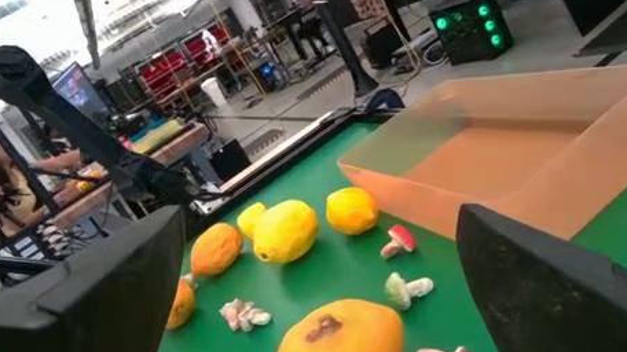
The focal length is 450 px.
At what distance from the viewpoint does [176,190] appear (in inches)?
29.50

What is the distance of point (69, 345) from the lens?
0.06 m

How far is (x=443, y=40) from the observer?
355.9 centimetres

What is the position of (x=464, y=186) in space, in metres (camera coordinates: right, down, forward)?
(0.154, 0.010, 0.479)

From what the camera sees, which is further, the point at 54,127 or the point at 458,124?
the point at 54,127

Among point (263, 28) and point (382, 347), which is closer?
point (382, 347)

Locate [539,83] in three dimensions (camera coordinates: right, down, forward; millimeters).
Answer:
(222, -92, 457)

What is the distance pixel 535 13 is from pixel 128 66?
13.101ft

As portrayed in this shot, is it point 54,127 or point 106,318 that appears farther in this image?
point 54,127

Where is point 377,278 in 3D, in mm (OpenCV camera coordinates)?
(56, 92, 420)

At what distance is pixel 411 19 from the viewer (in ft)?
14.65

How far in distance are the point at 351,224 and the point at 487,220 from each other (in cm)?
39.0

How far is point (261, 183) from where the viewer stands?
808 millimetres

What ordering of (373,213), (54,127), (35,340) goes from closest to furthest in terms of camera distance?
1. (35,340)
2. (373,213)
3. (54,127)

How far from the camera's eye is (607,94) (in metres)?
0.41

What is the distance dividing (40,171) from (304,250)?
6.947ft

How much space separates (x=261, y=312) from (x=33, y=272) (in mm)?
466

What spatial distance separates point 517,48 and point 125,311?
364.4 centimetres

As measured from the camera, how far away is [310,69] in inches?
204.94

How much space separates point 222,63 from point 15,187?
3.12 meters

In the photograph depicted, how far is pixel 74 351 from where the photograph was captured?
0.209 ft

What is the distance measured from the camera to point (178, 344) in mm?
491

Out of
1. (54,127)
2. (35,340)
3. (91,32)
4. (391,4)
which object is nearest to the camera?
(35,340)
